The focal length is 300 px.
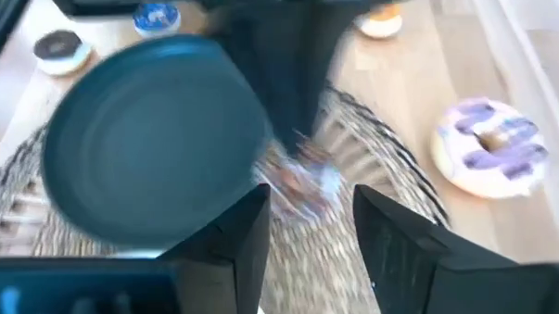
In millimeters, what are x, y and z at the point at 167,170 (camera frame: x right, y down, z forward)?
(-90, 11, 243)

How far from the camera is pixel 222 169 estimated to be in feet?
0.793

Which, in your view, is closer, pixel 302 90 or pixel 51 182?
pixel 302 90

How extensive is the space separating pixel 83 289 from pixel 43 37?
37.1 cm

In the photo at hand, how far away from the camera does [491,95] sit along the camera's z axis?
0.285 metres

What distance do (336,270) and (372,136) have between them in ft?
0.387

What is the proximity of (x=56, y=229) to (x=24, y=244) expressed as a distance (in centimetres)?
2.4

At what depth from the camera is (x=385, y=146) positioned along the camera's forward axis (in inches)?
10.23

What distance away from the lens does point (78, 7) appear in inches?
3.72

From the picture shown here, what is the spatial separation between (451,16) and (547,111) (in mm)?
140

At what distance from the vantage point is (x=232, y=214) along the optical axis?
0.080 m

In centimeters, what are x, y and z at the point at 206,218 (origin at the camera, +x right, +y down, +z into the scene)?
(-5.4, 4.5, 22.4)

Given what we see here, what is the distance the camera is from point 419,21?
0.329 meters

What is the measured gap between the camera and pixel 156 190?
9.31 inches

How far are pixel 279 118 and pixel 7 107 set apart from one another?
30.0 centimetres

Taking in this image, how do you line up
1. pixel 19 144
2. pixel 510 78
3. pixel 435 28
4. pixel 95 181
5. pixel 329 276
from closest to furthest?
pixel 329 276 → pixel 95 181 → pixel 19 144 → pixel 510 78 → pixel 435 28

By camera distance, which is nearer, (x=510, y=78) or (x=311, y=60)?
(x=311, y=60)

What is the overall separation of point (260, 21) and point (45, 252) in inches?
9.36

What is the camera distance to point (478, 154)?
22.8cm

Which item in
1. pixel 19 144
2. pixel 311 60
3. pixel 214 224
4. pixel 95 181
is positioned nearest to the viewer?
pixel 214 224

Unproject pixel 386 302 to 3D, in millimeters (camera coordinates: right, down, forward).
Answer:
(29, 39, 81)

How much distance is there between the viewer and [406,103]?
0.928 feet

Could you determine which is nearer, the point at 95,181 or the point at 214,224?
the point at 214,224
